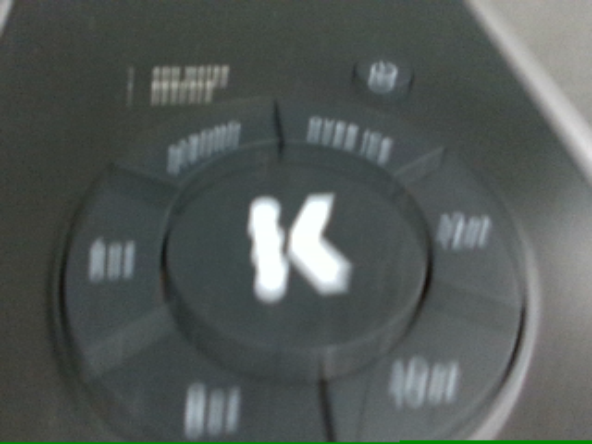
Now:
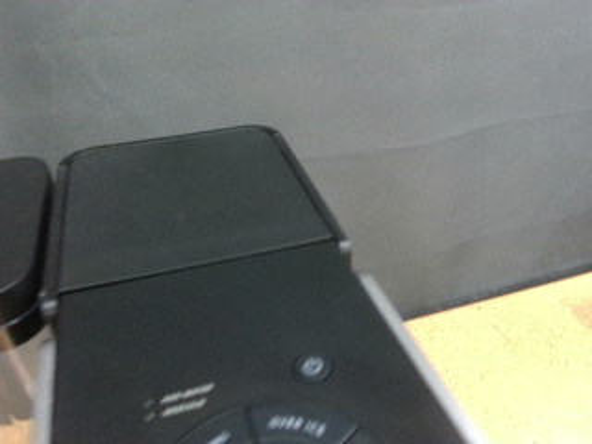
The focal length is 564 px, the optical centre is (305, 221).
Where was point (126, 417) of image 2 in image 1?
[95, 81]
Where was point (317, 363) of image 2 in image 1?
[388, 69]
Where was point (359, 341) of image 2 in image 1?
[455, 55]
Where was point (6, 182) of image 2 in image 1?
out of view
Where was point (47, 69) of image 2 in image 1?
out of view
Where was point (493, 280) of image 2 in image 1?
hidden
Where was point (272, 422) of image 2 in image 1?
[312, 123]
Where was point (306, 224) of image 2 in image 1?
out of view
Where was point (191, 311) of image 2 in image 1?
out of view
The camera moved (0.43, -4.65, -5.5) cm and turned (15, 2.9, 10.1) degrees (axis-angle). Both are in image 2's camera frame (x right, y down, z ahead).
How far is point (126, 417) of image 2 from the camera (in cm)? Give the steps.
In image 1: (95, 81)
Lens distortion: small
With the camera's turn undone = (95, 81) rotated by (-15, -2.9, -10.1) degrees = (58, 271)
Parallax in y = 271 - 417 = -146 px
Pixels from centre = 271 - 221 = 50 px
Depth = (focal length * move down - pixels from centre * move ahead) / parallax = (564 * (-4.65) - 50 * (-5.5)) / (-146) = (-2622.6 - (-275)) / (-146) = -2347.6 / (-146) = 16.1 cm
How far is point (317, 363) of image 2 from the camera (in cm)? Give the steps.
In image 1: (388, 69)
Lens distortion: small
With the camera's turn undone = (388, 69) rotated by (-15, -2.9, -10.1) degrees = (342, 211)
Parallax in y = 211 - 363 = -152 px
Pixels from centre = 211 - 221 = -10 px
Depth = (focal length * move down - pixels from centre * move ahead) / parallax = (564 * (-4.65) - (-10) * (-5.5)) / (-152) = (-2622.6 - 55) / (-152) = -2677.6 / (-152) = 17.6 cm
